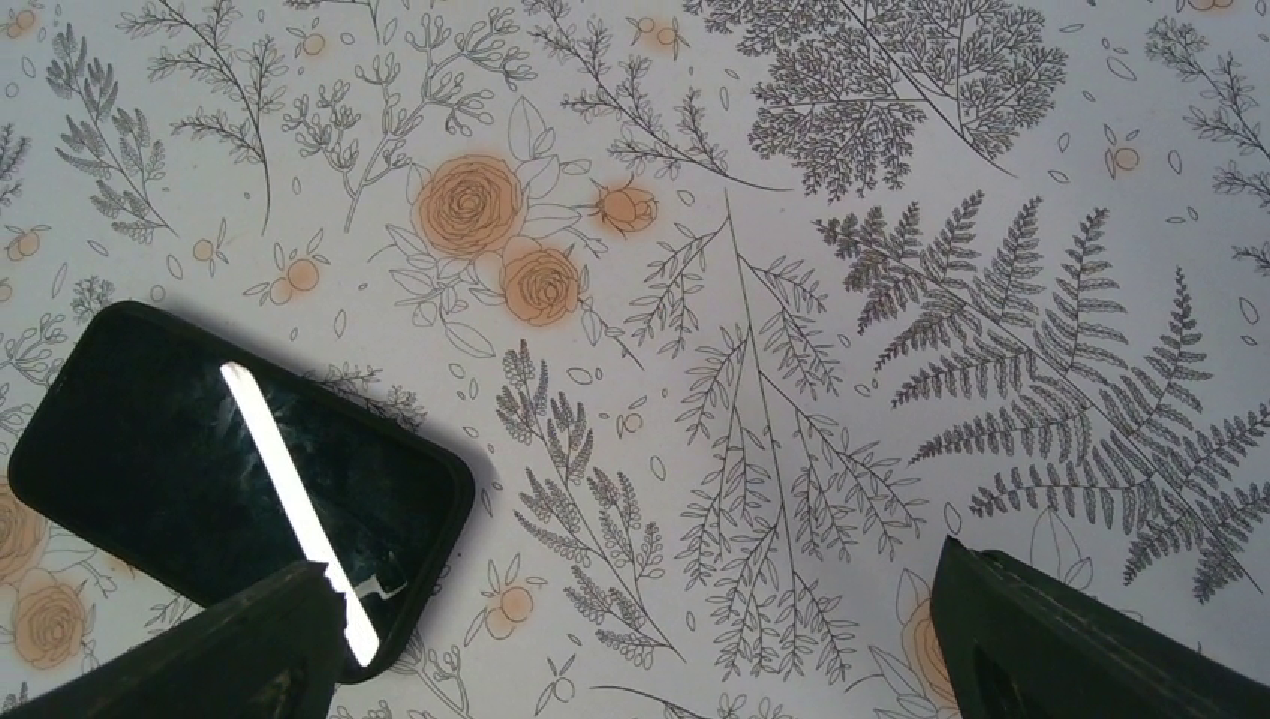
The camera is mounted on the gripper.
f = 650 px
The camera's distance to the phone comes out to 21 cm.
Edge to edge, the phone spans 8 cm.
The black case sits 22 cm from the camera.
